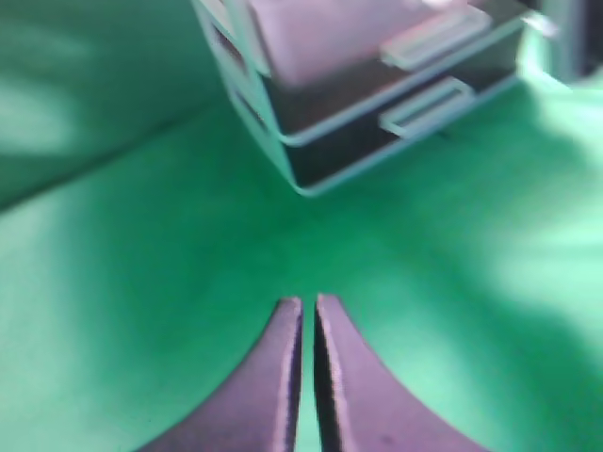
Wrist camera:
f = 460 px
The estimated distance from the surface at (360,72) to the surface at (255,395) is 43.2 cm.
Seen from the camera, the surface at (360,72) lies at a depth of 46.7 cm.
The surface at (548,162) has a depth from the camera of 52.7 cm.
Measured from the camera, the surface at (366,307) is 46.9 cm away.
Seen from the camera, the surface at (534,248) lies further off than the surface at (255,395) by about 39.5 cm.
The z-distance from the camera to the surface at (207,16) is 54.3 cm.
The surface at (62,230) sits 60.7 cm from the camera.
